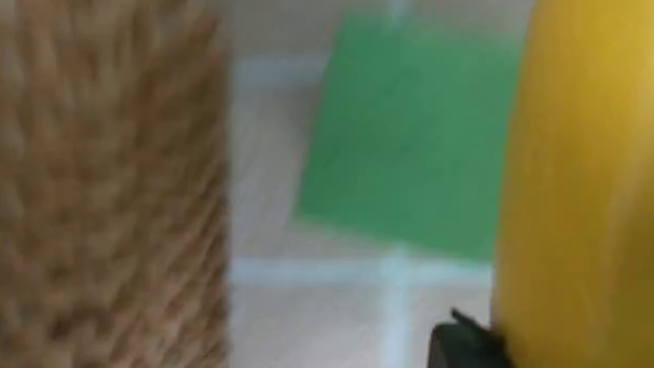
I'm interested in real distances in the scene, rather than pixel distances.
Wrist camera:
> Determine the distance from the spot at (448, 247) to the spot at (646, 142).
0.071 metres.
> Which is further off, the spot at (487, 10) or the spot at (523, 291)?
The spot at (487, 10).
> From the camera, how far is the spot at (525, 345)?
0.091 metres.
